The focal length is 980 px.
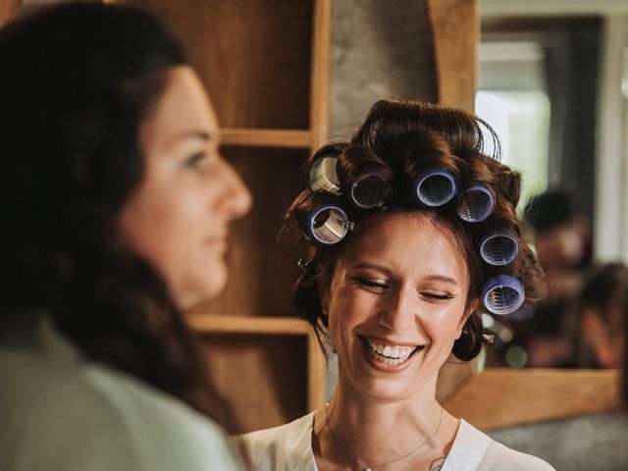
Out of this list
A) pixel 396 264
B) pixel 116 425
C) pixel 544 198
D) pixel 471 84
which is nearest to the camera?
pixel 116 425

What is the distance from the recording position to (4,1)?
252cm

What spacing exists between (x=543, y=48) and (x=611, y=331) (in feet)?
4.56

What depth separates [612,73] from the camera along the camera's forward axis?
146 inches

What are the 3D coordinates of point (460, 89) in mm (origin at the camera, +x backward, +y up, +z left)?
(-2637, 390, -393)

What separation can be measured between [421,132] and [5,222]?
3.34 ft

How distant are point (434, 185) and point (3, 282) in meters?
0.99

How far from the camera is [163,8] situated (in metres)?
2.74

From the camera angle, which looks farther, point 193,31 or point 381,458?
point 193,31

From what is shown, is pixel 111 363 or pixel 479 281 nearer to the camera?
pixel 111 363

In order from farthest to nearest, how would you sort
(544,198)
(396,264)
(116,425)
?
(544,198)
(396,264)
(116,425)

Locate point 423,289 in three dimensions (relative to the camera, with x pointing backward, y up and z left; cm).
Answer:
(-164, -9, -18)

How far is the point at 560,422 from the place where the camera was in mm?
2756

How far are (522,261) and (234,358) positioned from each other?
1.18 metres

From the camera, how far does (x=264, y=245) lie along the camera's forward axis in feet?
9.09

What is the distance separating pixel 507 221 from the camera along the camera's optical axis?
5.53 feet

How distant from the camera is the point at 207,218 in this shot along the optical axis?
822mm

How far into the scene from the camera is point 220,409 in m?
0.89

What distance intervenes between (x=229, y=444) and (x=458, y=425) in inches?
40.3

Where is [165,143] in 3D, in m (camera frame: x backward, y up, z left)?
(-0.80, 0.07, 0.12)

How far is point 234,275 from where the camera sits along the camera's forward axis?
2.77m

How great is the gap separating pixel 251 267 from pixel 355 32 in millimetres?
726

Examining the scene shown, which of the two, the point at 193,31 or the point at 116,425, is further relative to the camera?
the point at 193,31
